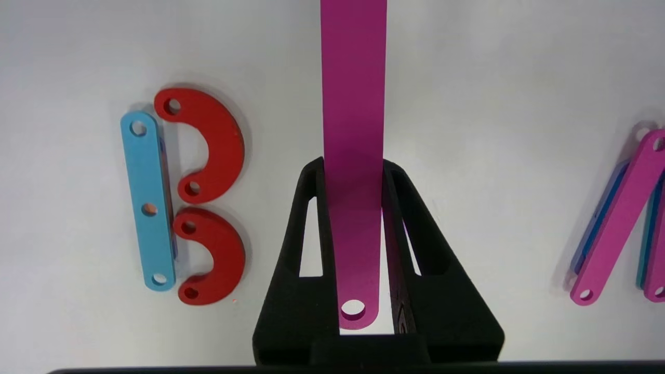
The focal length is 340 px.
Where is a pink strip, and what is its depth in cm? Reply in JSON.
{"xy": [353, 104], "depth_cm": 10.8}
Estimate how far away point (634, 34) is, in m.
0.197
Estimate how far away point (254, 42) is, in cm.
19.1
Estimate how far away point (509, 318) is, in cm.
25.8
